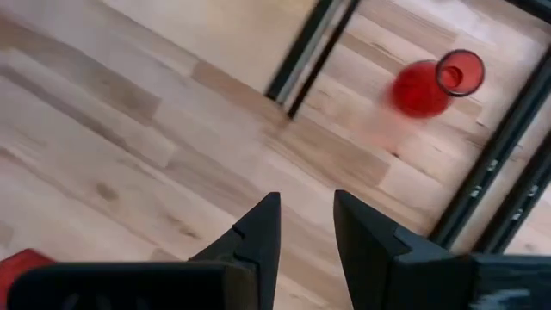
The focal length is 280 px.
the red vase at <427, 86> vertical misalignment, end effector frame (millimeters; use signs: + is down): -21
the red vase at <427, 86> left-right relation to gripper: right
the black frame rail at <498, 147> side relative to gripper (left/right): right
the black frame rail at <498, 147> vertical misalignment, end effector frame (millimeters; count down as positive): 53
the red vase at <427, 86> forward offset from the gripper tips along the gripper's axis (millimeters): 200
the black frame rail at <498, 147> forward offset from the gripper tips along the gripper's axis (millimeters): 221
